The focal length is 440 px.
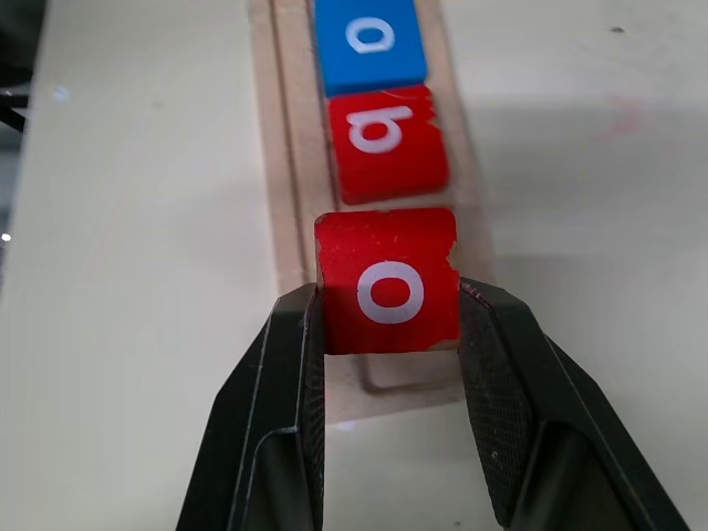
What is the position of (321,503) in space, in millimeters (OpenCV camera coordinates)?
(-5, 40, 72)

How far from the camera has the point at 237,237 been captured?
0.444ft

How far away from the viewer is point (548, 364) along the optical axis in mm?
65

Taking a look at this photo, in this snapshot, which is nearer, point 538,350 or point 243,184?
point 538,350

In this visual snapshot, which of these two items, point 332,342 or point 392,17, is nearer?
point 332,342

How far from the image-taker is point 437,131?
12.9 centimetres

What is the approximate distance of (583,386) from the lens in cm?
6.3

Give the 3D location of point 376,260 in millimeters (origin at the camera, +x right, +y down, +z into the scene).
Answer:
(6, -1, 97)

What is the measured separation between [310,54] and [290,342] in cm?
10.7

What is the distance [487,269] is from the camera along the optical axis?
131 mm

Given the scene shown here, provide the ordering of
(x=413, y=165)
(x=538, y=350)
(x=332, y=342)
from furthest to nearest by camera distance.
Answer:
1. (x=413, y=165)
2. (x=332, y=342)
3. (x=538, y=350)

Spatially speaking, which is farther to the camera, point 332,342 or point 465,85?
point 465,85

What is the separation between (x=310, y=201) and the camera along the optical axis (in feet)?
0.437

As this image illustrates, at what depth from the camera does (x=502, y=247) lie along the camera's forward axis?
0.134 metres

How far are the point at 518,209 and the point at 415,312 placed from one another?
6.3 centimetres

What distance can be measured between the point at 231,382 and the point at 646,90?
167 millimetres

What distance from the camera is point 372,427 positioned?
116 mm

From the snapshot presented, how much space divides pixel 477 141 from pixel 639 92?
0.063 meters

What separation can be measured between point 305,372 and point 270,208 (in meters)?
0.078

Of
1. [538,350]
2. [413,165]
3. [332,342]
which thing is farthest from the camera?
[413,165]

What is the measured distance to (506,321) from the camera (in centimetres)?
7.4

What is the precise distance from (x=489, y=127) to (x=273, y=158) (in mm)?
71

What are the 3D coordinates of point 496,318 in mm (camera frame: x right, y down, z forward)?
(25, 9, 75)
